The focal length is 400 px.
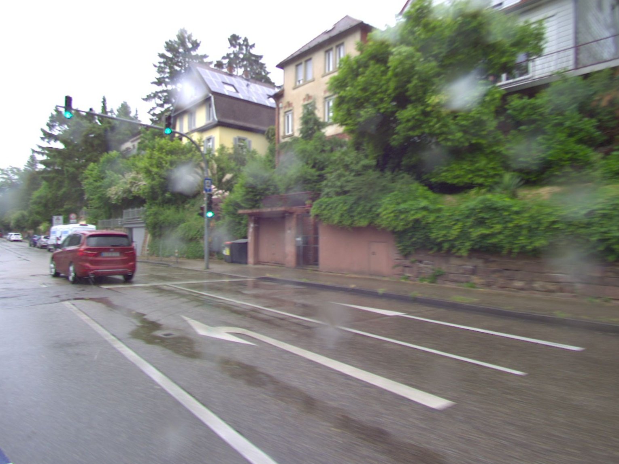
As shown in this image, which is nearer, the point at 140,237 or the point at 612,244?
the point at 612,244

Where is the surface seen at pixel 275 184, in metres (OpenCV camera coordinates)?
(-1.67, -2.24, 19.53)

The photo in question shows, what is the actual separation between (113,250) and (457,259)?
9705 mm

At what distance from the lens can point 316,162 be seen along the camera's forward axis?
774 inches

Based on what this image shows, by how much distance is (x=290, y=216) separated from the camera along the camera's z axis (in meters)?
16.4

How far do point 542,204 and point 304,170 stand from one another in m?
11.5

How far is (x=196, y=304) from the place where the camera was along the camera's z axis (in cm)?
2351

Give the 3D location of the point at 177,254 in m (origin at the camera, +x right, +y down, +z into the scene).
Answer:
(-7.04, 1.16, 21.15)

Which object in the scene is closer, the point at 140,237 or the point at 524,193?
the point at 524,193

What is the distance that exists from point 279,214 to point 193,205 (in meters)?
12.6

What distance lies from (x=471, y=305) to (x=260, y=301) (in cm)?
1138

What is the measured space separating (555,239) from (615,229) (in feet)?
3.58

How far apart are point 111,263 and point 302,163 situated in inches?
431

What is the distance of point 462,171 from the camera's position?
14.0m

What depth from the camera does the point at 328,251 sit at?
48.4 ft

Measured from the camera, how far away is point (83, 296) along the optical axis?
1042cm

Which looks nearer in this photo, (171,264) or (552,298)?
(552,298)

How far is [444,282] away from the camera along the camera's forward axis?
11320mm

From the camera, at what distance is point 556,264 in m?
9.31

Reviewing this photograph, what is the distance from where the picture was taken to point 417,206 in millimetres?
11620

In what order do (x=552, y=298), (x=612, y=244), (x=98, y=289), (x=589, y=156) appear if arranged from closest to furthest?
(x=612, y=244) < (x=552, y=298) < (x=98, y=289) < (x=589, y=156)

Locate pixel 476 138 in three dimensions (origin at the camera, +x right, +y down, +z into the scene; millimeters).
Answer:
(5533, -3004, 13650)

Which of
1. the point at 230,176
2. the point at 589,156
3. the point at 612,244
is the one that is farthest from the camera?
the point at 230,176
